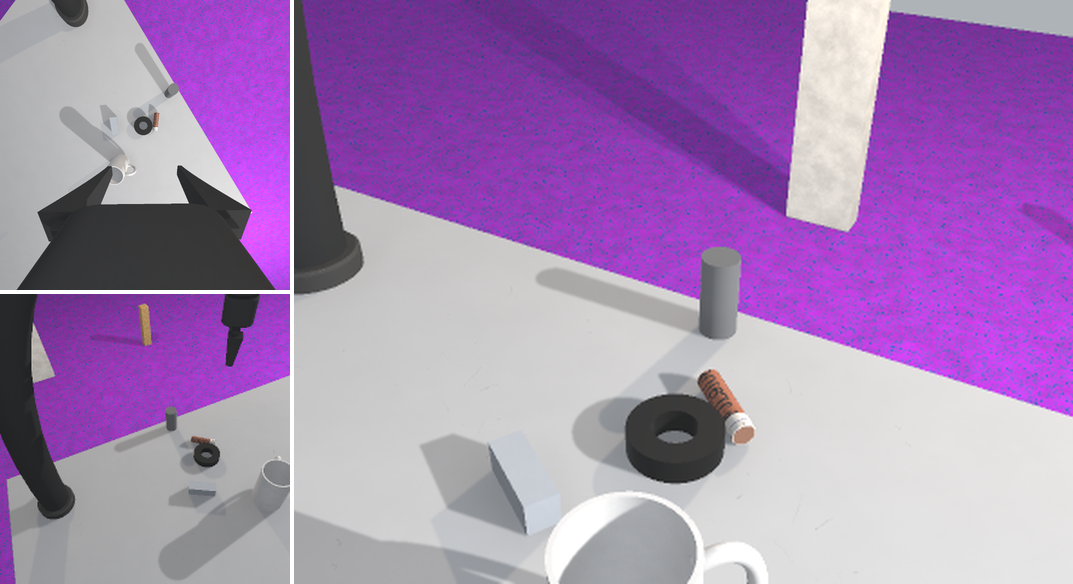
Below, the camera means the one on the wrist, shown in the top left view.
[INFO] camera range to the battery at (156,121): 39.9 cm
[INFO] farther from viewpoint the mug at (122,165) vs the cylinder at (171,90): The mug
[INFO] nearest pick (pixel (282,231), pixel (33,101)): Pixel (33,101)
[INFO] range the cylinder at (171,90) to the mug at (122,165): 28.3 cm
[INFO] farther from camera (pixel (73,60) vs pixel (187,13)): Pixel (187,13)
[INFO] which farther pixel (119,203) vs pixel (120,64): Pixel (119,203)
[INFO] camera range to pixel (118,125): 41.6 cm
